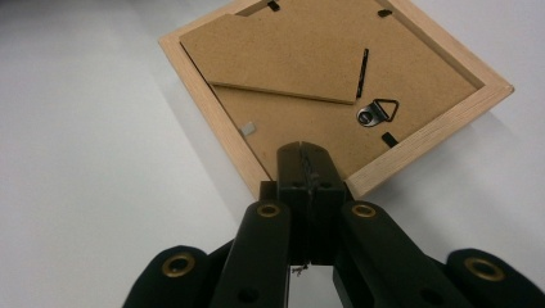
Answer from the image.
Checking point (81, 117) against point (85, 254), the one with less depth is point (85, 254).
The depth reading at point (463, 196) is 132 mm.
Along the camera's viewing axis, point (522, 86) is 153 mm out.
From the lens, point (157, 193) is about 141 mm away.
